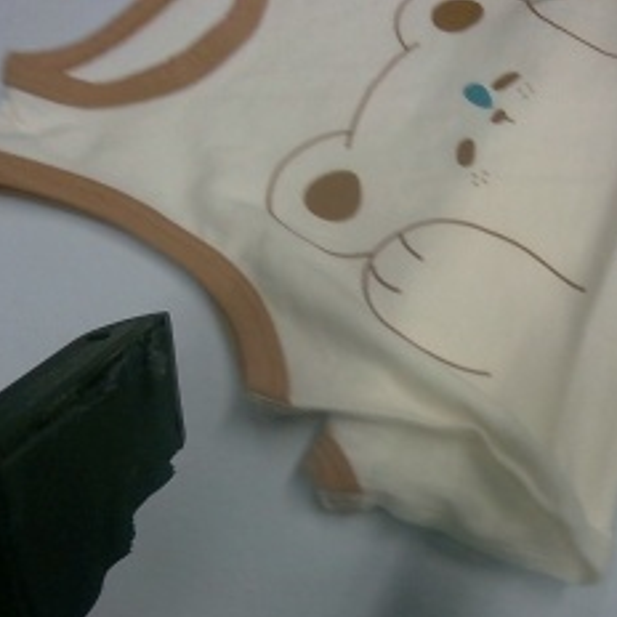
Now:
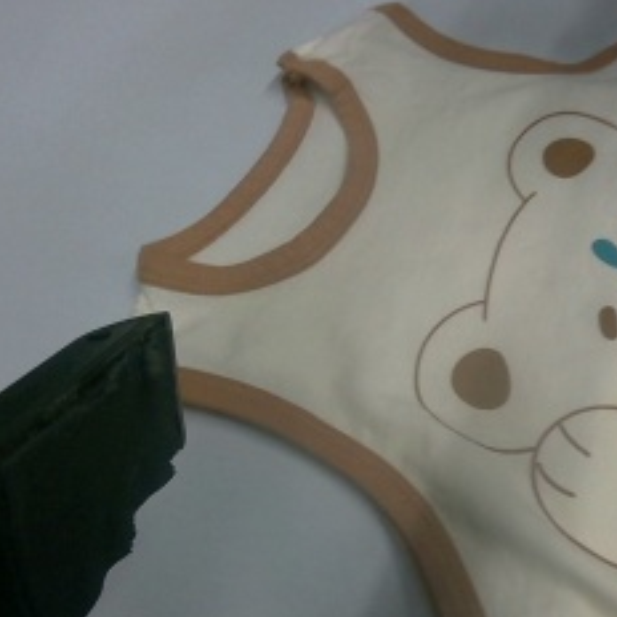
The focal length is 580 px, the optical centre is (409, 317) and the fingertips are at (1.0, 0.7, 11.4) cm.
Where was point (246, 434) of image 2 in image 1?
[89, 226]
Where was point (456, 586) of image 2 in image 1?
[268, 359]
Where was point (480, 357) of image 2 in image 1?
[336, 177]
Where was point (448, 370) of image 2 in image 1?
[302, 186]
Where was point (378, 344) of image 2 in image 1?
[237, 158]
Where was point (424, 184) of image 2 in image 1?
[309, 28]
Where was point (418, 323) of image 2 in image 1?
[281, 144]
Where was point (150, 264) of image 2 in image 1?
[18, 71]
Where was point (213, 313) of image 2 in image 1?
[78, 122]
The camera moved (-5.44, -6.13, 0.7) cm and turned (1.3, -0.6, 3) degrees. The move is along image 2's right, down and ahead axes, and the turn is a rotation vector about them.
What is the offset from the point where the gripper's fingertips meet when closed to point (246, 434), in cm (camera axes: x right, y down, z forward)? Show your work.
Same point in image 1: (89, 226)
Lens distortion: small
With the camera's turn undone = (89, 226) rotated by (-1.3, 0.6, -3) degrees = (94, 256)
Parallax in y = 256 − 434 = -178 px
Pixels from centre = 256 − 317 = -61 px
Depth = (focal length × move down − pixels from centre × move ahead) ÷ parallax = (580 × (-6.13) − (-61) × 0.7) ÷ (-178) = (-3555.4 − (-42.7)) ÷ (-178) = -3512.7 ÷ (-178) = 19.7 cm
Right of the camera = (x − centre x) × depth ÷ focal length = (246 − 409) × 19.7 ÷ 580 = -5.5 cm
Down from the camera = (y − centre y) × depth ÷ focal length = (434 − 317) × 19.7 ÷ 580 = 4.0 cm
Offset = (right, down, depth) − fingertips = (-5.5, 4.0, 19.7) − (1.0, 0.7, 11.4) = (-6.5, 3.3, 8.3) cm
Between the fingers? no
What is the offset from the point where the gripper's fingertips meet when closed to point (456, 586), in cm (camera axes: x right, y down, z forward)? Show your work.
Same point in image 1: (268, 359)
Lens distortion: small
With the camera's turn undone = (268, 359) rotated by (-1.3, 0.6, -3) degrees = (277, 379)
Parallax in y = 379 − 586 = -207 px
Pixels from centre = 379 − 317 = 62 px
Depth = (focal length × move down − pixels from centre × move ahead) ÷ parallax = (580 × (-6.13) − 62 × 0.7) ÷ (-207) = (-3555.4 − 43.4) ÷ (-207) = -3598.8 ÷ (-207) = 17.4 cm
Right of the camera = (x − centre x) × depth ÷ focal length = (456 − 409) × 17.4 ÷ 580 = 1.4 cm
Down from the camera = (y − centre y) × depth ÷ focal length = (586 − 317) × 17.4 ÷ 580 = 8.1 cm
Offset = (right, down, depth) − fingertips = (1.4, 8.1, 17.4) − (1.0, 0.7, 11.4) = (0.4, 7.4, 6.0) cm
Between the fingers? no
